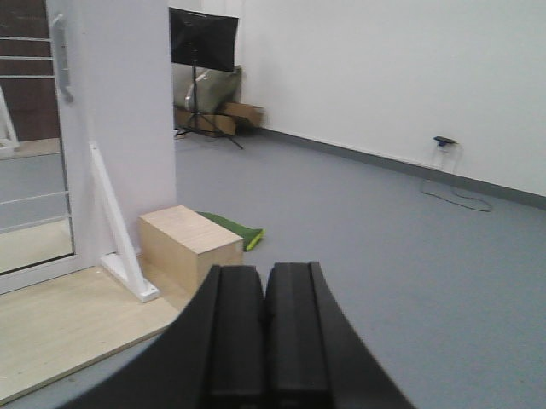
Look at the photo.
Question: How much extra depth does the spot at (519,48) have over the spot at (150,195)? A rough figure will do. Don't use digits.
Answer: One hundred thirteen centimetres

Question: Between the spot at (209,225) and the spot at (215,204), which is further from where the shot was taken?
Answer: The spot at (215,204)

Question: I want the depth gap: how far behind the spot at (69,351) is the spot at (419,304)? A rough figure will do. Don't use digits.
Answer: Fifty centimetres

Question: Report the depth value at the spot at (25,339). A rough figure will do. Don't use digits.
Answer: One hundred forty-one centimetres

